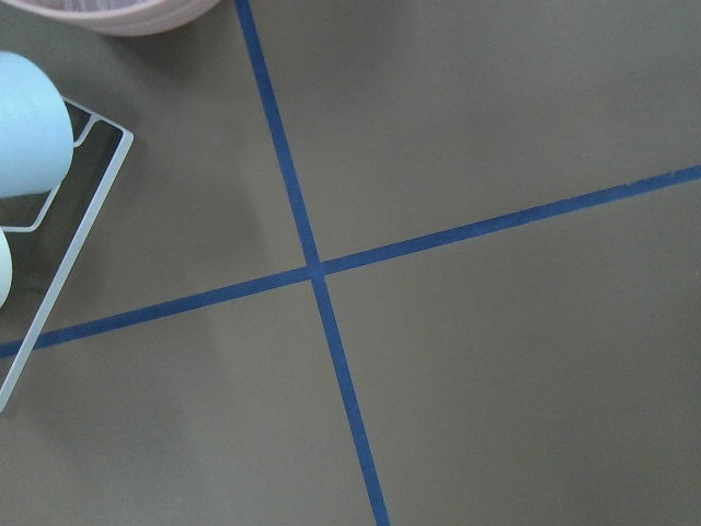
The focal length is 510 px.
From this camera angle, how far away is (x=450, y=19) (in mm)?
360

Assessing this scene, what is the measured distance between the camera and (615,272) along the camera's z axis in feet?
1.21

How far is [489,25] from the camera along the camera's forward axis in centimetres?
36.1

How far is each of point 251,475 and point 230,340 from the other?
9.9cm

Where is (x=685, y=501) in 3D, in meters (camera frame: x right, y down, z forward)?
(0.248, 0.175, 0.375)

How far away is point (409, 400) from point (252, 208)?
7.00 inches

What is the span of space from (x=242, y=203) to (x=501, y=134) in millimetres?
190

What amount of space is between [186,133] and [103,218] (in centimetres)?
8.4

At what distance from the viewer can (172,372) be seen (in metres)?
0.36

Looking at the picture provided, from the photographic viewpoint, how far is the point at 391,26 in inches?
14.15

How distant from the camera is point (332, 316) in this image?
14.40 inches

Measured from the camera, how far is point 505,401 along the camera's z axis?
0.37 m

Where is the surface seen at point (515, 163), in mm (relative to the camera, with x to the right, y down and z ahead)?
(117, -73, 364)

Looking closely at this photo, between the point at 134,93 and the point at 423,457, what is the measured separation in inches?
13.04

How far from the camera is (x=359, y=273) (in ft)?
1.20

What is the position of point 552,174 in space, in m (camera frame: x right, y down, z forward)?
(0.144, -0.065, 0.365)

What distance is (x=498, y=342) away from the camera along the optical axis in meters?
0.37

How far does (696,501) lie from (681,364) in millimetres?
104
